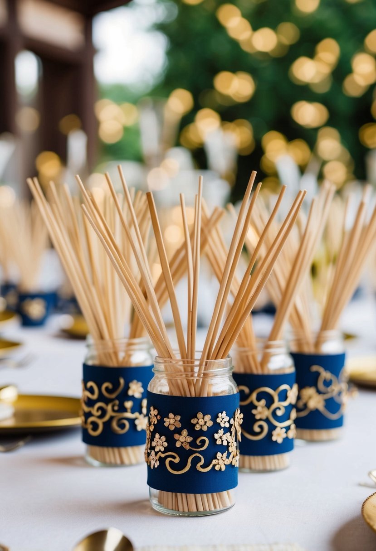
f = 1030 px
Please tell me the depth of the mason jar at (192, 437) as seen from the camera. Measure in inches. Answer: 28.3 in
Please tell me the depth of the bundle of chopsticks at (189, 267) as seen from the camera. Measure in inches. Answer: 28.2 in
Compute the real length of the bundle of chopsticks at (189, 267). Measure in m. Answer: 0.246 m
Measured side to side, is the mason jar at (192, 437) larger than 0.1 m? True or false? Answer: false
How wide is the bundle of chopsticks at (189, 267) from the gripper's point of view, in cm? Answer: 14.8 cm
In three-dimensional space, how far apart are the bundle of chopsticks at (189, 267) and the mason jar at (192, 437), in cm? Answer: 11.9 cm
